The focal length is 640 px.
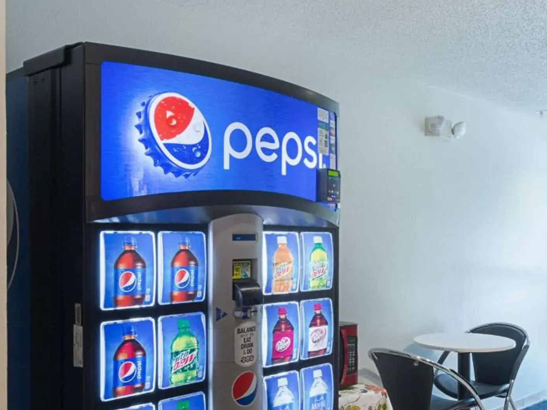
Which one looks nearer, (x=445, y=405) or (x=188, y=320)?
(x=188, y=320)

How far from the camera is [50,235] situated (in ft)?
5.97

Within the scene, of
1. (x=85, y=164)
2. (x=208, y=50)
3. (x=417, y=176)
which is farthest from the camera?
(x=417, y=176)

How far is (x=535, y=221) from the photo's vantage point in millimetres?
5817

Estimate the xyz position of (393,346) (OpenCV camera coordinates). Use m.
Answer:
(0.80, 0.95, 4.17)

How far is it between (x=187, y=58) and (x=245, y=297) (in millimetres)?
712

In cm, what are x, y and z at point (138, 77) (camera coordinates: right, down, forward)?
(-36, -34, 179)

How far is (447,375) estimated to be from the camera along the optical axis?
4332mm

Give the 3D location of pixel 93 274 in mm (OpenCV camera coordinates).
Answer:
(-465, 184, 1697)

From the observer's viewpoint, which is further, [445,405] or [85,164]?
[445,405]

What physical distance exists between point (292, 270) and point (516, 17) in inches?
74.4

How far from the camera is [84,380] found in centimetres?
168

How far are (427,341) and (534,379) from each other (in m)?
2.10

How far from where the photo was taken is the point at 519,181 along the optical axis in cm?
558

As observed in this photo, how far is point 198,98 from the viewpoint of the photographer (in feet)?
6.17

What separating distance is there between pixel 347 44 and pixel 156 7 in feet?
3.70

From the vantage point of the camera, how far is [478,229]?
5035mm

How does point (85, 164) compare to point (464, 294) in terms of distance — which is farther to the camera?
point (464, 294)

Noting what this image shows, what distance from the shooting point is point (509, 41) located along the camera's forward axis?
3.55 m

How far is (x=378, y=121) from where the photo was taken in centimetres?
414

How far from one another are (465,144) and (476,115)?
12.5 inches

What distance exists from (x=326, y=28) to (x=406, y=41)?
0.48 metres

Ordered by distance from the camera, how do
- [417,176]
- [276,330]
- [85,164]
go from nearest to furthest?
[85,164]
[276,330]
[417,176]
